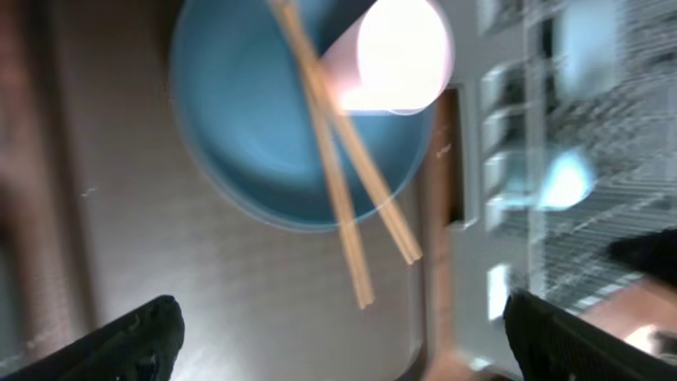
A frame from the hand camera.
1. Find how much deeper the spot at pixel [307, 264] is than the spot at pixel [63, 144] in this image. Reply in plain English.
It's 0.089 metres deeper.
2. Find how much deeper the spot at pixel [620, 304] is than the spot at pixel [67, 235] in this image. Reply in plain English.
It's 0.406 metres deeper.
3. what depth is the spot at pixel [0, 298] at
Reply in plain English.
The depth is 0.200 metres.
4. Camera-to-spot at pixel [59, 105] range? Reply in plain English.
0.209 metres or so.
5. Depth reading at the spot at pixel [328, 213]? Reply in plain English.
Approximately 0.263 metres.
6. what's the real distance the spot at pixel [0, 298] to the spot at pixel [63, 144]
Reply in plain English.
Around 0.097 metres.
